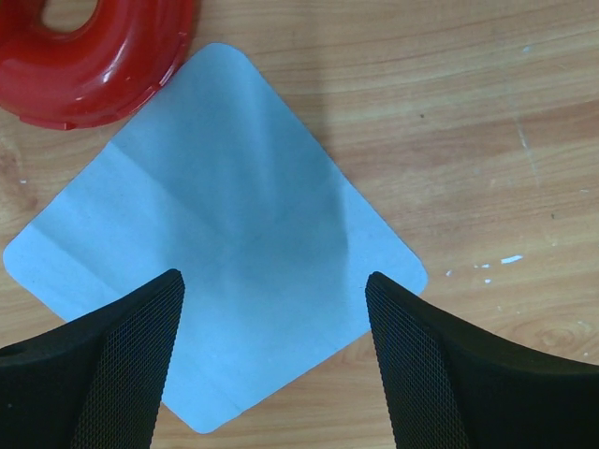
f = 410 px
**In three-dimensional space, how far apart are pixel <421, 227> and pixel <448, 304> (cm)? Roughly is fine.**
4 cm

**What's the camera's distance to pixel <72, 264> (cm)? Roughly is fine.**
17 cm

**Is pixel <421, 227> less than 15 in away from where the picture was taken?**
yep

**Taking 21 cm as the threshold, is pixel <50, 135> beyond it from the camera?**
nope

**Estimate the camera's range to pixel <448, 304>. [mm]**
185 mm

